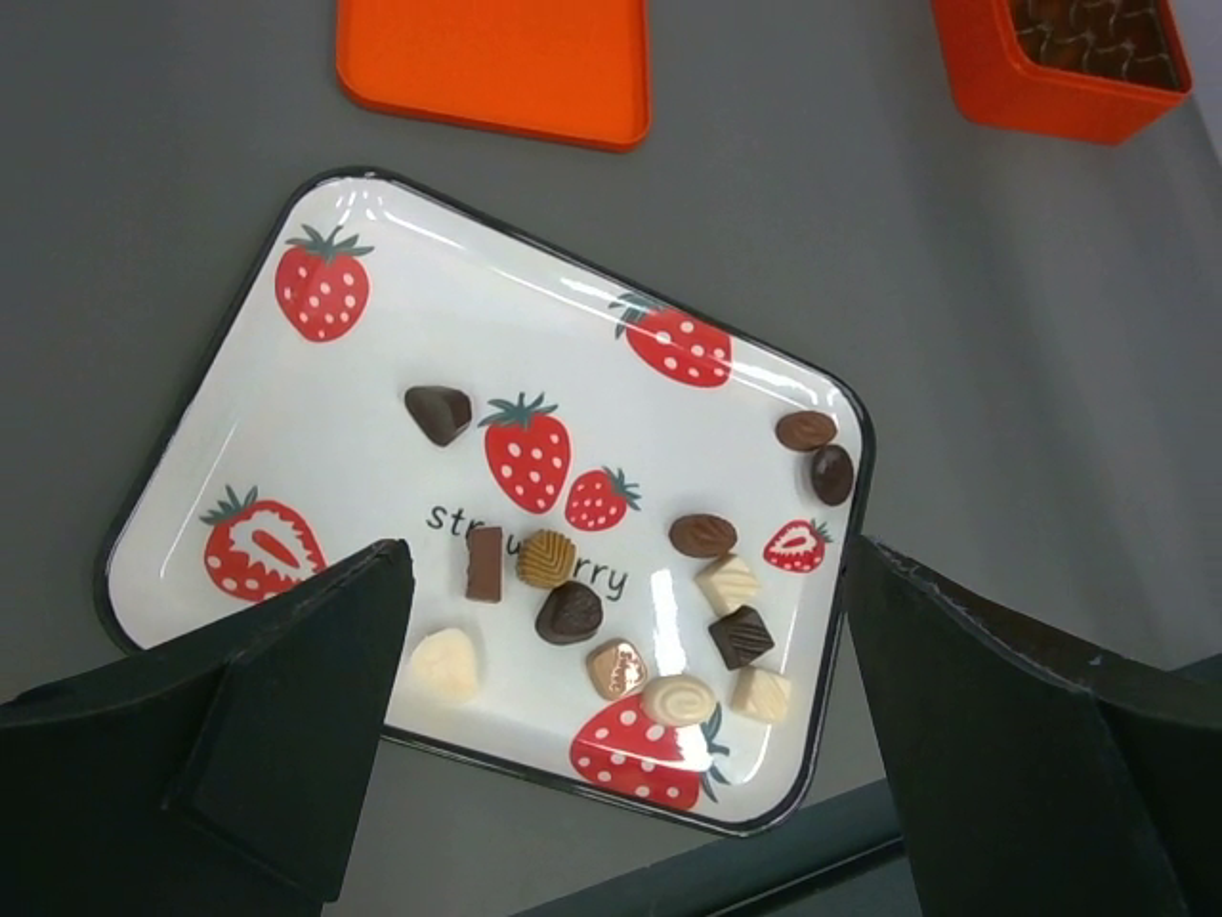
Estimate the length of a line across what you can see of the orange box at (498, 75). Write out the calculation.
True span: about 18.9 cm
Edge pixels: (338, 75), (648, 75)
Span in the image = 648 - 338 = 310 px
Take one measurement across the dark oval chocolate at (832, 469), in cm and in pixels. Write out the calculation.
True span: about 3.4 cm
Edge pixels: (832, 446), (832, 505)
Span in the image = 505 - 446 = 59 px
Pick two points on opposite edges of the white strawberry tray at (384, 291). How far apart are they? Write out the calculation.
True span: about 26.2 cm
Edge pixels: (428, 746), (596, 270)
Span in the image = sqrt((596 - 428)^2 + (746 - 270)^2) = 505 px
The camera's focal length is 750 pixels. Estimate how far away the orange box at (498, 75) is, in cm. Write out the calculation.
Distance = focal length * true span / span in the image = 750 * 18.9 / 310 = 45.7 cm
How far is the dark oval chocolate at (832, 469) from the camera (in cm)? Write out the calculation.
Distance = focal length * true span / span in the image = 750 * 3.4 / 59 = 43.2 cm
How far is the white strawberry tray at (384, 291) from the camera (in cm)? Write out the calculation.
Distance = focal length * true span / span in the image = 750 * 26.2 / 505 = 38.9 cm
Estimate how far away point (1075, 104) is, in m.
0.56
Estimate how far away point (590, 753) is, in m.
0.36
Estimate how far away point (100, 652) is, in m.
0.32
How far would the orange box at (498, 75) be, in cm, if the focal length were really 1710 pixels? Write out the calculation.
Distance = focal length * true span / span in the image = 1710 * 18.9 / 310 = 104.3 cm
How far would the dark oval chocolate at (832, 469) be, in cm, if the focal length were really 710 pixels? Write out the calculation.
Distance = focal length * true span / span in the image = 710 * 3.4 / 59 = 40.9 cm
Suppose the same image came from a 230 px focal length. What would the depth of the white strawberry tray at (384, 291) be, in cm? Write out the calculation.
Distance = focal length * true span / span in the image = 230 * 26.2 / 505 = 11.9 cm
